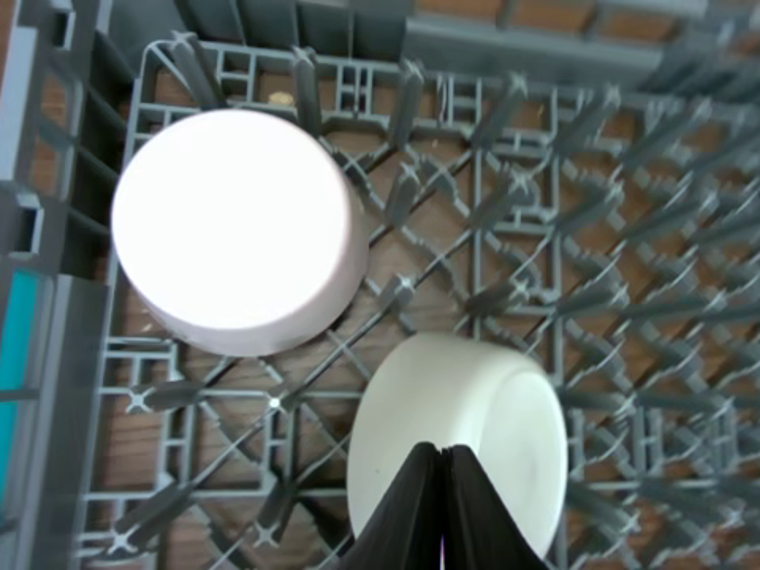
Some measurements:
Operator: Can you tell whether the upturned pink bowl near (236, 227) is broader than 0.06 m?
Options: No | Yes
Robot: Yes
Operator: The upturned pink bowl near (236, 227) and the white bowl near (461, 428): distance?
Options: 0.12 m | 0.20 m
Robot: 0.12 m
